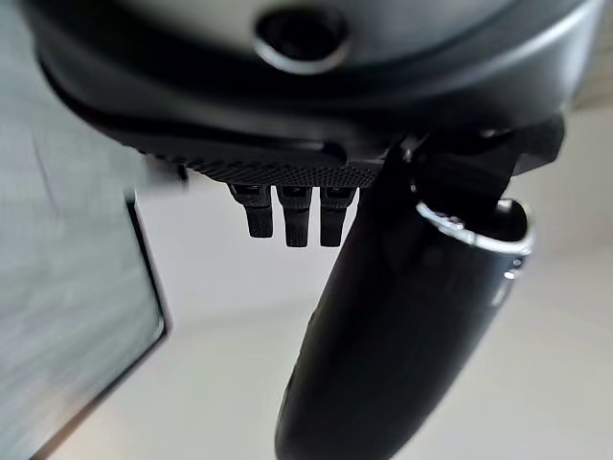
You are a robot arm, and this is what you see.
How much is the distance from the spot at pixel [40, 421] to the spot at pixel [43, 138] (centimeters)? 78.6 cm
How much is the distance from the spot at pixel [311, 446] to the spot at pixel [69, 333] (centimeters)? 108.1 cm
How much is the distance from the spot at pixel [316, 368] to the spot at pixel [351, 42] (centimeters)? 7.4 cm
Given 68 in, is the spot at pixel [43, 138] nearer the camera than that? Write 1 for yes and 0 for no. 1
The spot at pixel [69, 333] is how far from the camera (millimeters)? 851 mm
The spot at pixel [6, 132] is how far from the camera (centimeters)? 75.6 cm
